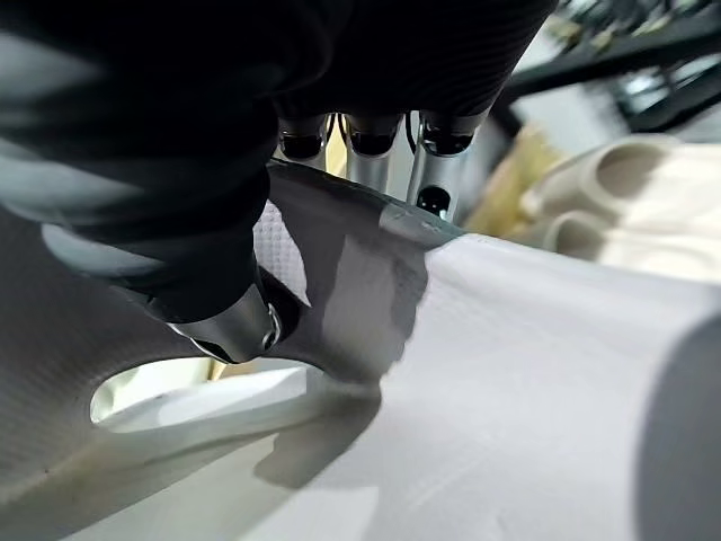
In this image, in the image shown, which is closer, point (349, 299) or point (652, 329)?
point (652, 329)

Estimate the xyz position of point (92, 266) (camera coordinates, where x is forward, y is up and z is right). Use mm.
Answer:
(60, 4, -42)

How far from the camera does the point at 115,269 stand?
2.40 inches

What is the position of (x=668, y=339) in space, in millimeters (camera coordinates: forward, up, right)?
(82, -12, 75)

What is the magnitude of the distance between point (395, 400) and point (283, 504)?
4.4 centimetres

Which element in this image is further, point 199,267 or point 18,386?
point 18,386

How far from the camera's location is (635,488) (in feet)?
0.242

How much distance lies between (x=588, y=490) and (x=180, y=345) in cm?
12.2

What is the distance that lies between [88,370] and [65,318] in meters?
0.021

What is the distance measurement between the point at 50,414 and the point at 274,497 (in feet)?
0.251

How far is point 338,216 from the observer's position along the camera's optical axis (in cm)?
11.0

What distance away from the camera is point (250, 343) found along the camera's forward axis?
100 millimetres

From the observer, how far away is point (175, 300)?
2.90 inches

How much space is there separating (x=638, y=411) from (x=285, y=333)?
9.9cm

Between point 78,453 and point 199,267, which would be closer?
point 199,267

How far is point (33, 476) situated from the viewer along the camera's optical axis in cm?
11.6

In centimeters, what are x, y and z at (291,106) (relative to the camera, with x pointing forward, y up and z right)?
(8.2, 4.2, -1.2)

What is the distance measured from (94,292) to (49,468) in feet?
0.207

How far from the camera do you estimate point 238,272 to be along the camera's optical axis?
0.253ft

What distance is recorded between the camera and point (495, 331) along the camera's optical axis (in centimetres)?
9.9

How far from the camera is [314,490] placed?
0.322 ft
